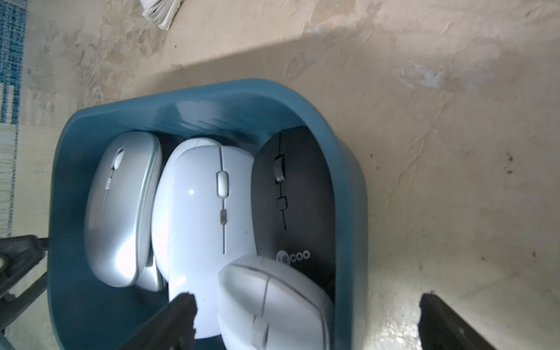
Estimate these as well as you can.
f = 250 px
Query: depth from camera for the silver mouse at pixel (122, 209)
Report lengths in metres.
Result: 0.181 metres from the camera.
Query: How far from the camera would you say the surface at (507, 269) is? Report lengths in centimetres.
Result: It's about 10.6 centimetres away.
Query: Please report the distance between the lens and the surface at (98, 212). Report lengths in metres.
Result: I'd estimate 0.192 metres.
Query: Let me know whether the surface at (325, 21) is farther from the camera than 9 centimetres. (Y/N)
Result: Y
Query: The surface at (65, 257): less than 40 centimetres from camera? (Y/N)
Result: Y
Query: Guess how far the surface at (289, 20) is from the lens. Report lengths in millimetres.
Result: Maybe 174 millimetres.
